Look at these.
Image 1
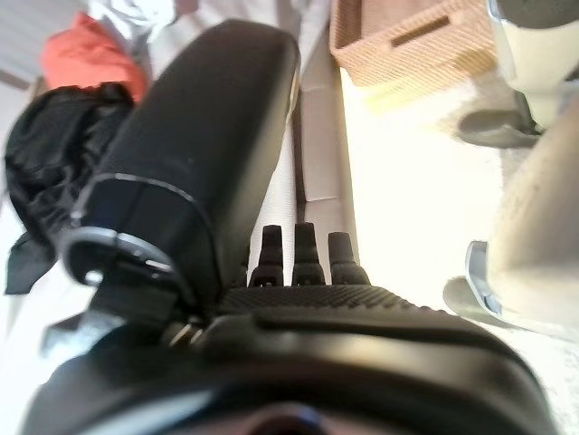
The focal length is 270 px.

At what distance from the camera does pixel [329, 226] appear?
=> Pixel [329, 226] sits about 42.8 centimetres away.
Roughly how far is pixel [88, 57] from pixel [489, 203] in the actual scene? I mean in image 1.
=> Approximately 75.2 centimetres.
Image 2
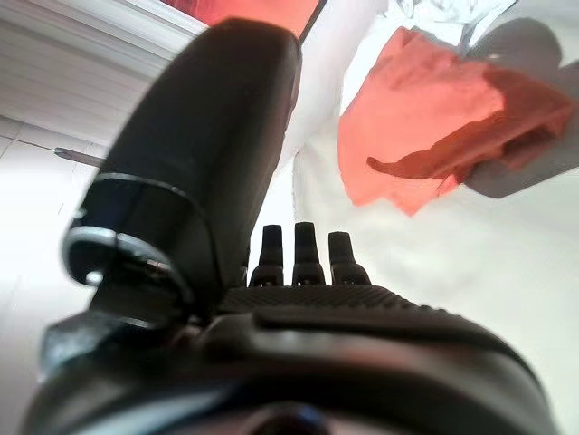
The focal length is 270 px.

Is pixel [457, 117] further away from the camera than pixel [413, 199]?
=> no
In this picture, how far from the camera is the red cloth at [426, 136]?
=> 27.1 centimetres.
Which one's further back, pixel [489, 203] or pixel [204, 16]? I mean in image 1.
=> Pixel [489, 203] is further away.
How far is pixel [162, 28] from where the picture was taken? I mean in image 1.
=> The camera is 46.2 centimetres from pixel [162, 28].
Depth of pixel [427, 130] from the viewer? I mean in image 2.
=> Somewhere near 26.8 centimetres.
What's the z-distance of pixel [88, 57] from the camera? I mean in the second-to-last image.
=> 41.6 centimetres or so.
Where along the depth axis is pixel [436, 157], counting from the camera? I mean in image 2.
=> I'd estimate 27.0 centimetres.
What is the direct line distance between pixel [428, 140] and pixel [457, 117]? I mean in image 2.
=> Approximately 2.9 centimetres.
